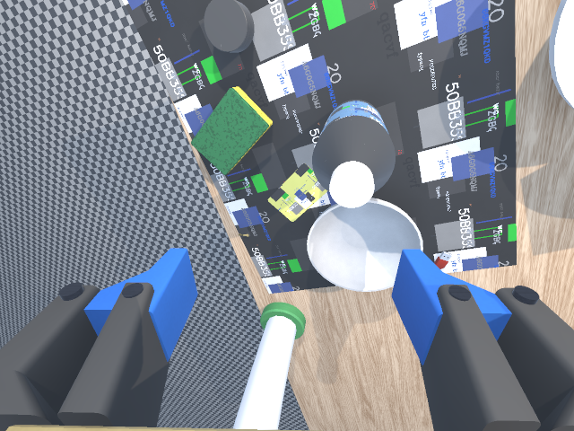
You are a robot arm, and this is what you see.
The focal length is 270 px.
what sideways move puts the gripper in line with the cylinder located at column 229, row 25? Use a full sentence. Relative to the jaws, the side-to-side position of the cylinder located at column 229, row 25 is 2.8 inches to the left.
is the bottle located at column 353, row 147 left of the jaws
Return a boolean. False
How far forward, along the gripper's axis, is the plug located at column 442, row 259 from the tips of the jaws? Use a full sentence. Only counting the approach direction, the plug located at column 442, row 259 is forward of the fingertip plane by 10.1 inches.
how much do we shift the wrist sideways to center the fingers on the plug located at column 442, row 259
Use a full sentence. Laterally, the plug located at column 442, row 259 lies away from the gripper tips by 8.7 inches to the right.
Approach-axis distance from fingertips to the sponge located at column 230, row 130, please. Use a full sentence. Only counting the approach direction, the sponge located at column 230, row 130 is forward of the fingertip plane by 11.6 inches.
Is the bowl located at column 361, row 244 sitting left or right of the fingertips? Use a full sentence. The bowl located at column 361, row 244 lies to the gripper's right.
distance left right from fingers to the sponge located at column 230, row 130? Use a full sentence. The lateral offset of the sponge located at column 230, row 130 from the gripper fingertips is 3.2 inches to the left.
